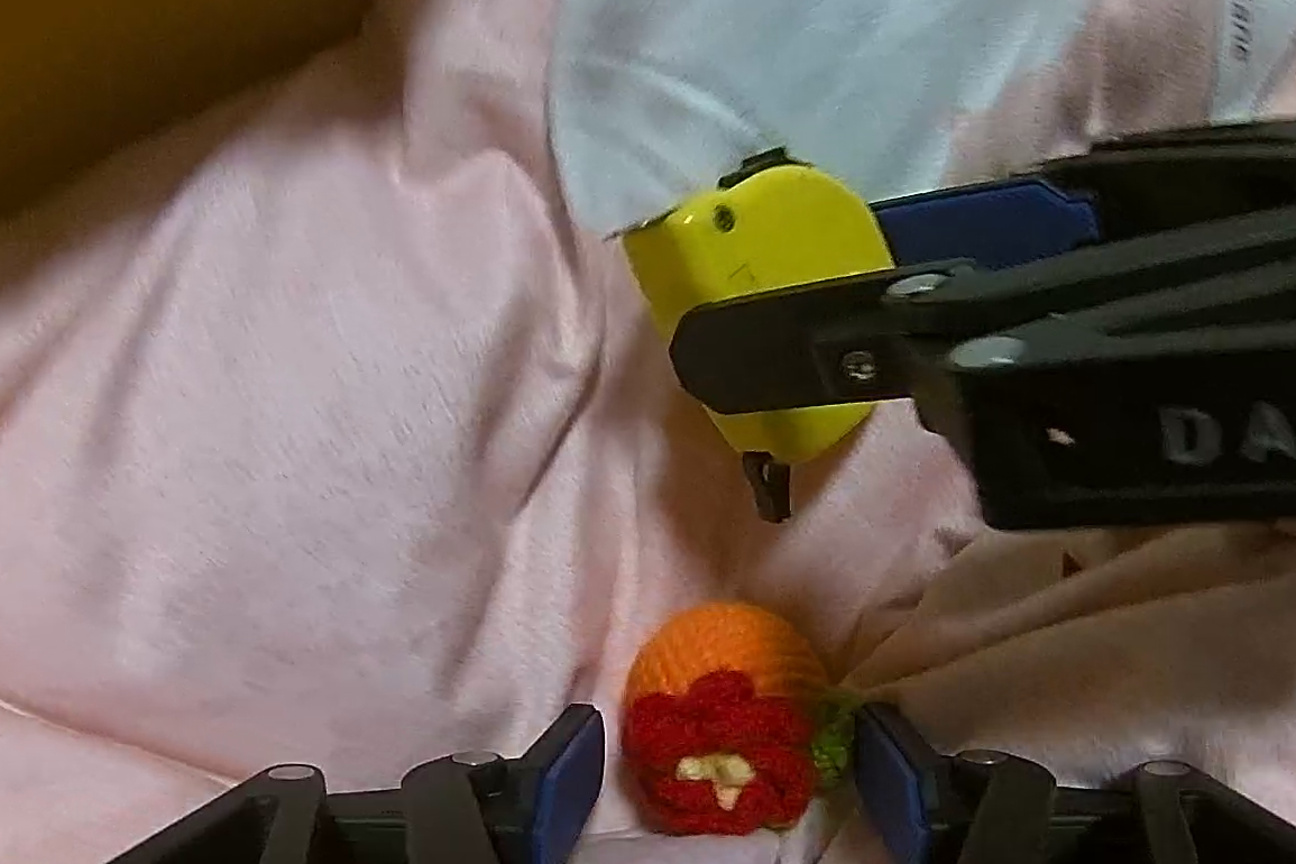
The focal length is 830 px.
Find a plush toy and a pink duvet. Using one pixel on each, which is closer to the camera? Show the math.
Plush toy: pixel (734, 714), depth ~ 13.6 cm
Pink duvet: pixel (304, 440), depth ~ 11.6 cm
Comparison: 11.6 < 13.6
Closer to the camera: pink duvet
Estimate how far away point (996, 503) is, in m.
0.092
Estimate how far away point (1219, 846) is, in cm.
7.7
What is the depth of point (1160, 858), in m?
0.071
